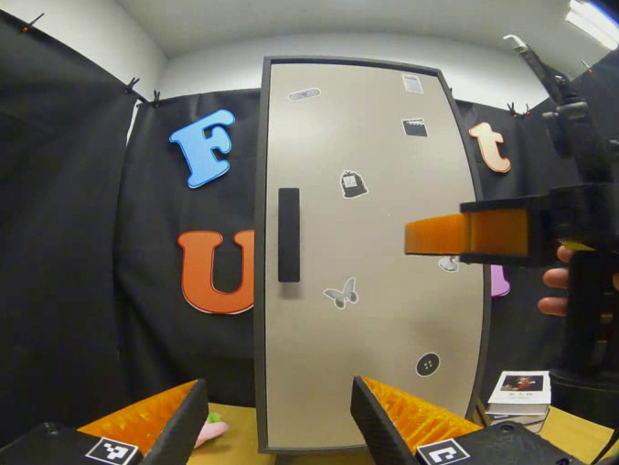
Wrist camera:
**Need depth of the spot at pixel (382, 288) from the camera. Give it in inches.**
15.6 inches

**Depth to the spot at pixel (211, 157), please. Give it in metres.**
0.917 metres

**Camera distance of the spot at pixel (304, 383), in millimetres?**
367 millimetres

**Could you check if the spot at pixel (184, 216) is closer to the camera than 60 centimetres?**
no

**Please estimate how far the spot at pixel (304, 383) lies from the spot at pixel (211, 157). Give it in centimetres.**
83.1 centimetres

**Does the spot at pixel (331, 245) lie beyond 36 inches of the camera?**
no

